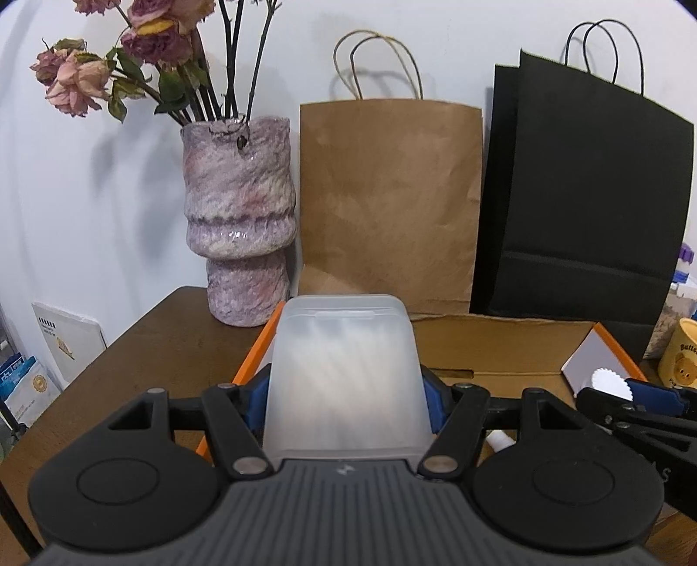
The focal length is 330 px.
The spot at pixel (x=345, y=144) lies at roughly thirteen inches from the camera.
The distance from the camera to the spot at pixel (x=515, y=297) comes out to twelve inches.
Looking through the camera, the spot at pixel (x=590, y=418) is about six inches away.
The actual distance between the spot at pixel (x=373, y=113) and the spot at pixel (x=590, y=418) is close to thirteen inches.
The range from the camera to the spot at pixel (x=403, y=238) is thirteen inches.
